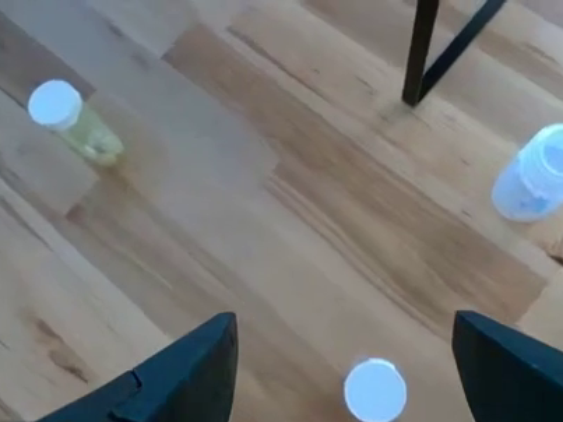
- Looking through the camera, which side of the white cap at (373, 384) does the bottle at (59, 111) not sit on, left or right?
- Right.
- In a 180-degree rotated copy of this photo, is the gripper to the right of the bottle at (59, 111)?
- No.
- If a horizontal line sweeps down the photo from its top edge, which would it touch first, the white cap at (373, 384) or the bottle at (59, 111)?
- The bottle.
